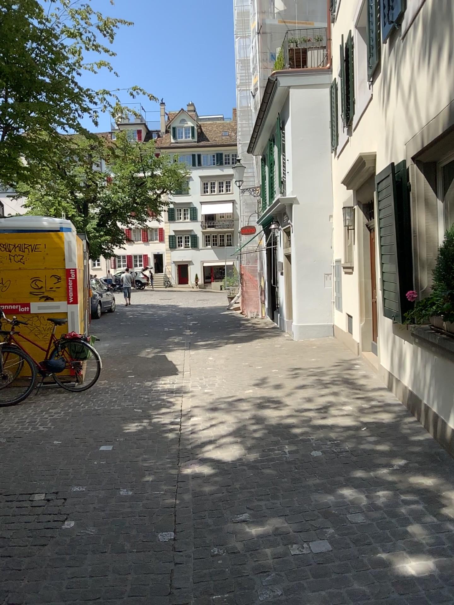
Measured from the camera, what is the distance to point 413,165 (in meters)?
4.52

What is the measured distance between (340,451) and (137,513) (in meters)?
1.67

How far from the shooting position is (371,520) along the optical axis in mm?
2932

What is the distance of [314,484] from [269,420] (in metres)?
1.51

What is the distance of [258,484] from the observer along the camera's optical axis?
3.55 meters

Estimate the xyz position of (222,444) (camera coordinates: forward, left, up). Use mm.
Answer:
(4422, 50, -1258)

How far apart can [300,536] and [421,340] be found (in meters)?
2.08

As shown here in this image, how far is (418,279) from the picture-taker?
15.3 feet

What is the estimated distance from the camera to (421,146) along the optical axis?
4.07 metres

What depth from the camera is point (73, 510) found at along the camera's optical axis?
3.30 m

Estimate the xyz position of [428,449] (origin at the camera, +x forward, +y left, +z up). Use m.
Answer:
(3.88, -1.54, -1.14)

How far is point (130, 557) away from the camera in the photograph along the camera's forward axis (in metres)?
2.75

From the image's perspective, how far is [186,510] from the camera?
3248 mm

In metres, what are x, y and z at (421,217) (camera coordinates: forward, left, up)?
(4.59, -1.75, 0.76)

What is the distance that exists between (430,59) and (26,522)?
4278 millimetres

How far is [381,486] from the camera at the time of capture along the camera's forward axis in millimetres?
3336

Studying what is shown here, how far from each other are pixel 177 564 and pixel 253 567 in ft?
1.32
